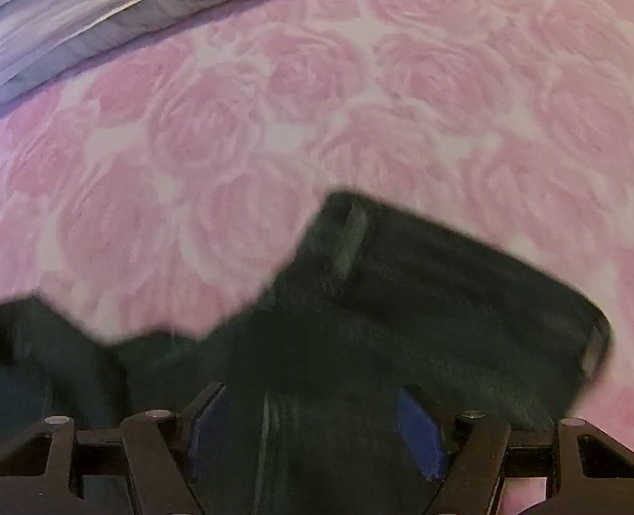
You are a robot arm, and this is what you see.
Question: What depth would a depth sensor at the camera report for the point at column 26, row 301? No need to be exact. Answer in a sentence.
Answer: Measured from the camera, the point at column 26, row 301 is 279 mm away.

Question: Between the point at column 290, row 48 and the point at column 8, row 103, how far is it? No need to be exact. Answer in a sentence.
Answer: A string stretched from the point at column 8, row 103 to the point at column 290, row 48 would measure 424 mm.

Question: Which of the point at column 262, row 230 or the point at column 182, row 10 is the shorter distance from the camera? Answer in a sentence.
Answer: Weighing the point at column 262, row 230 against the point at column 182, row 10 for camera distance, the nearer is the point at column 262, row 230.

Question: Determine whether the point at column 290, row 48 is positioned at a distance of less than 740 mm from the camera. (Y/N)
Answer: Y

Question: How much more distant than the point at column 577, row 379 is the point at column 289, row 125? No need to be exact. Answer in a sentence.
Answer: The offset in depth of the point at column 289, row 125 relative to the point at column 577, row 379 is 153 mm.

